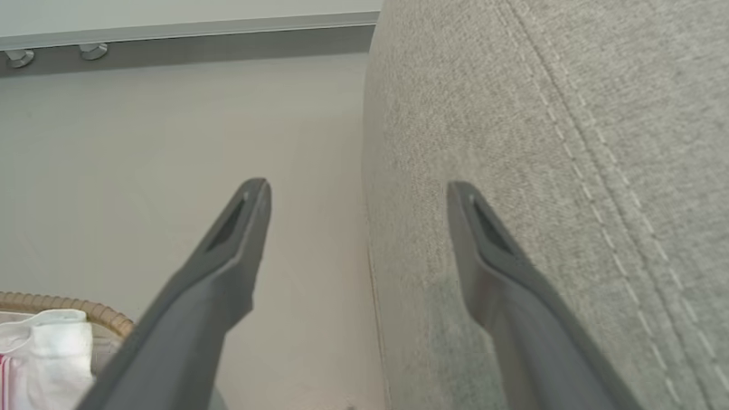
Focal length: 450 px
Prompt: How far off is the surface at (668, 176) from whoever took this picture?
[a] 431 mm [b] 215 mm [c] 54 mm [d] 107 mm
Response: d

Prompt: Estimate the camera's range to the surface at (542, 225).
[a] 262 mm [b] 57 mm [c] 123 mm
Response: c

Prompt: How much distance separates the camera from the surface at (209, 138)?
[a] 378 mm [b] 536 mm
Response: b

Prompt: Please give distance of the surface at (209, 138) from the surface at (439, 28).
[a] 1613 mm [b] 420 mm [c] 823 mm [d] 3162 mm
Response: b

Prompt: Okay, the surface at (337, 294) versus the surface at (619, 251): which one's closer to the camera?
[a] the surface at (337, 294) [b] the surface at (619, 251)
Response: b

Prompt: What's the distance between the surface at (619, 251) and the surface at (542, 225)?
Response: 20 mm.

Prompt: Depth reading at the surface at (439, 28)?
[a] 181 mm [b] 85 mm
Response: a

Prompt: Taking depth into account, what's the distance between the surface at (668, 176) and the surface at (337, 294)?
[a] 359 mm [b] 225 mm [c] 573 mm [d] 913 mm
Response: a

